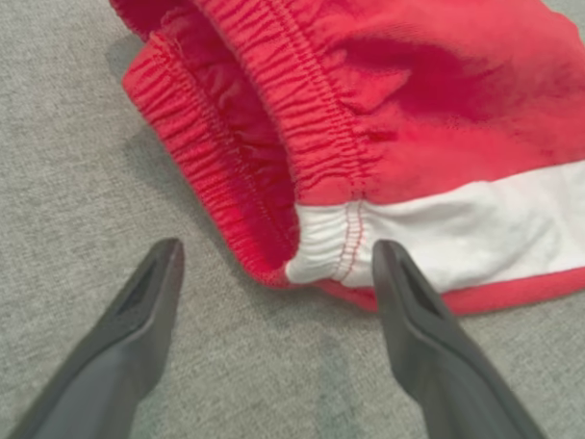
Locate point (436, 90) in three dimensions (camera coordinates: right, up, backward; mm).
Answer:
(39, 35, -131)

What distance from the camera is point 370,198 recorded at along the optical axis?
0.390ft

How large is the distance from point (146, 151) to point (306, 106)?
5.7 centimetres

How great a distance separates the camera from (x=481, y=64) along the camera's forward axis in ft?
0.433

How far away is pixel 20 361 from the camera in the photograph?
98 mm

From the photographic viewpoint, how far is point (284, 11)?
0.352ft

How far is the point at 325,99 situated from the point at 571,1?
0.315 meters

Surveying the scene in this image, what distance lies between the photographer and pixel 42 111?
13.8 centimetres

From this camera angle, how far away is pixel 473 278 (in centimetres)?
13.8

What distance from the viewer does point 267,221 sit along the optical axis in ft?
0.415

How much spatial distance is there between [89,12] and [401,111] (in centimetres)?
12.5

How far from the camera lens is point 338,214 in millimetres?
114

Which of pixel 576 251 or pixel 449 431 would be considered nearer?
pixel 449 431

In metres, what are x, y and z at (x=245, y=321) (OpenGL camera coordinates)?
(-0.012, -0.026, -0.120)

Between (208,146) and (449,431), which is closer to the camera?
(449,431)

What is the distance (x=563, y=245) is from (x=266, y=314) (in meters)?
0.106

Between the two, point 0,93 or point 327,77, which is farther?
point 0,93

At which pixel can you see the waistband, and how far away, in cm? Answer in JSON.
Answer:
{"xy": [264, 71], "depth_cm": 10.8}
